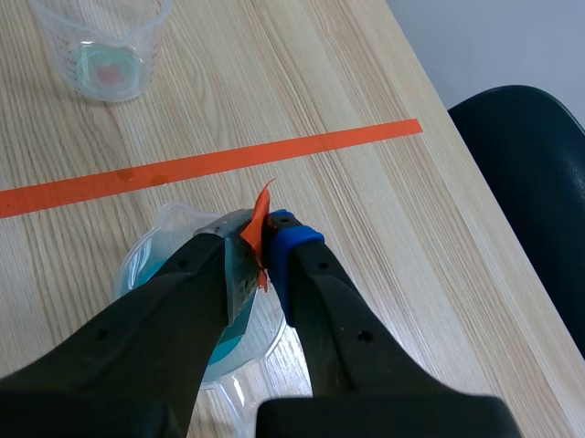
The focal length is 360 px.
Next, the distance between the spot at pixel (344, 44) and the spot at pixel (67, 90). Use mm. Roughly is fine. 312 mm
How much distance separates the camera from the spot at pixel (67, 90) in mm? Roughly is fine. 291 mm
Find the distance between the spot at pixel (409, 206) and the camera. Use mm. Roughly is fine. 393 mm
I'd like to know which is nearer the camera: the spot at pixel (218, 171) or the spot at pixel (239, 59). the spot at pixel (218, 171)
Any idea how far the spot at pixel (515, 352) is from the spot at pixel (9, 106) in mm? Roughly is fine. 523 mm
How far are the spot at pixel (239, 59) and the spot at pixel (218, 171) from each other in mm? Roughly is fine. 136 mm
